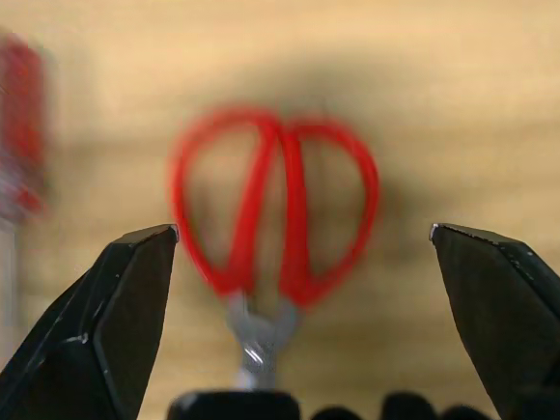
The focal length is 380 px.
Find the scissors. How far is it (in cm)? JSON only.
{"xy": [261, 337], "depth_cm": 13.1}
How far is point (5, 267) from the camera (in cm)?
14.6
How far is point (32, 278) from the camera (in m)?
0.145
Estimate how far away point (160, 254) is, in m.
0.091
